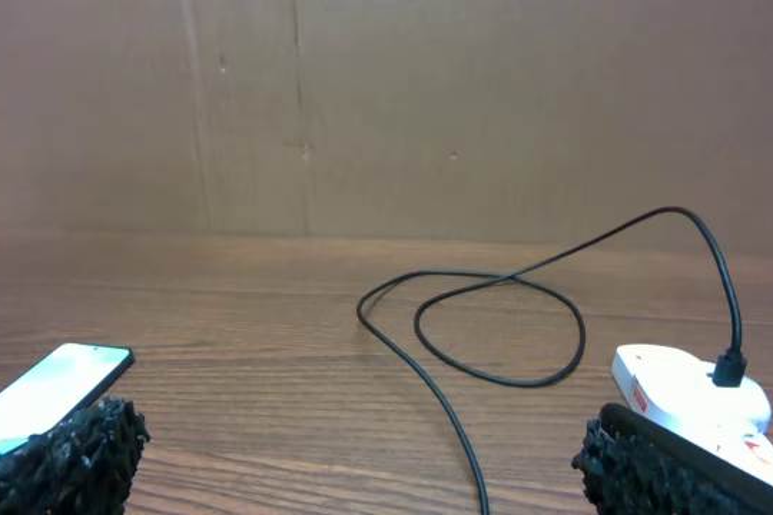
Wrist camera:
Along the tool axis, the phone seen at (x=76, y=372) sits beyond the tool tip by 23.2 centimetres.
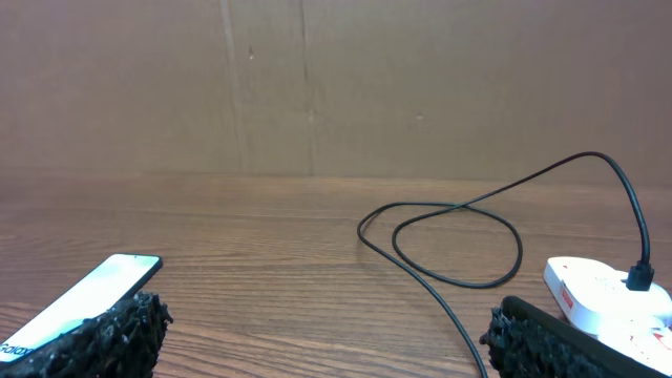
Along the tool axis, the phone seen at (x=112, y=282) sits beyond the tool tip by 23.1 centimetres.
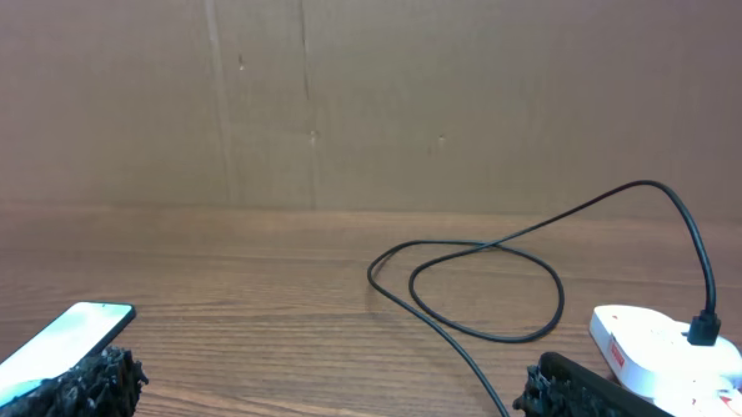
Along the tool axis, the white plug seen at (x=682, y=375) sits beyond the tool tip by 12.4 centimetres.
